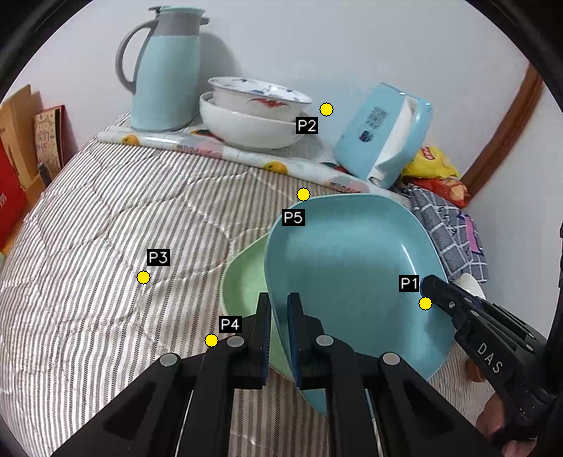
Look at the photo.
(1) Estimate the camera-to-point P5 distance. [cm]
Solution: Approximately 31.4 centimeters
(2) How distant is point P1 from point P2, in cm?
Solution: Approximately 43.8 centimeters
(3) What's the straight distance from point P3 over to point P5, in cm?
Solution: Approximately 23.9 centimeters
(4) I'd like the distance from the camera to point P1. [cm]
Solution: Approximately 14.3 centimeters
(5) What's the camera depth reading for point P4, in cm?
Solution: Approximately 16.9 centimeters
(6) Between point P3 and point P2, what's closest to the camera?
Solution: Point P3
